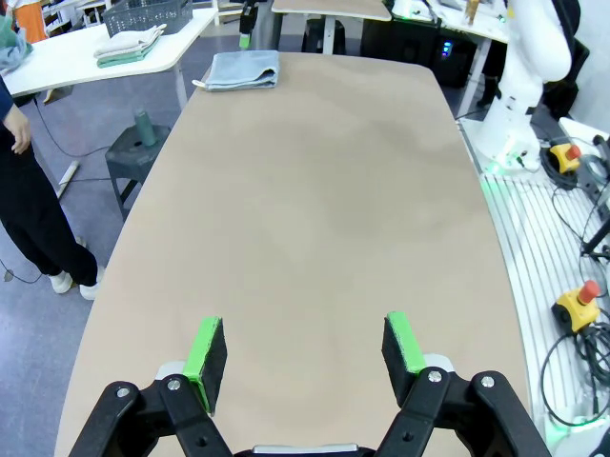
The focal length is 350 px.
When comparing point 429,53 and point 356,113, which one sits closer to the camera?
point 356,113

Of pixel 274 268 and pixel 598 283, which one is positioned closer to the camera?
pixel 274 268

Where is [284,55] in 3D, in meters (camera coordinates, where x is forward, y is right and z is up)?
(0.856, -0.051, 0.489)

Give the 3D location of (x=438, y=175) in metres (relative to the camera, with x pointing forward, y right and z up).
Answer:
(0.586, 0.244, 0.108)

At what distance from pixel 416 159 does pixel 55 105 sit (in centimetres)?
317.7

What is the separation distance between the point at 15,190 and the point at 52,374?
32.51 inches

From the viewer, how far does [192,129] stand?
2.124 feet

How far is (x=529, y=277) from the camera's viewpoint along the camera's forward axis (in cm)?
62.7

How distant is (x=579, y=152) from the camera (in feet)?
2.53

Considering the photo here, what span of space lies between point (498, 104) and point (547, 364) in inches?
24.42

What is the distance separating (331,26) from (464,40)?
127.2cm

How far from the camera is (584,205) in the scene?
769 millimetres

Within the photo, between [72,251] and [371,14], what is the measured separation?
1.59 metres

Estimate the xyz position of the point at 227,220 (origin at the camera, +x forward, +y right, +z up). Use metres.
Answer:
(0.510, -0.114, 0.022)

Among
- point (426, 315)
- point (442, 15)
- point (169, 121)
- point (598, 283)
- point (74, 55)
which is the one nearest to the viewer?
point (426, 315)

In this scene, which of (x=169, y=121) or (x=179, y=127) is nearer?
(x=179, y=127)

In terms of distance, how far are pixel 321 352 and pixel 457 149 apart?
1.608 feet

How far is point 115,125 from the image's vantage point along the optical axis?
213.5 centimetres

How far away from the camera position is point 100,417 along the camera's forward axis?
78 millimetres

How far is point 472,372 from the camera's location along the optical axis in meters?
0.38

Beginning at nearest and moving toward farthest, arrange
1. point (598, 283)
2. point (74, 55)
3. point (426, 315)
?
point (426, 315) < point (598, 283) < point (74, 55)

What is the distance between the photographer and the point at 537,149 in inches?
30.94

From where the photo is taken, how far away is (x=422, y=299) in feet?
1.45
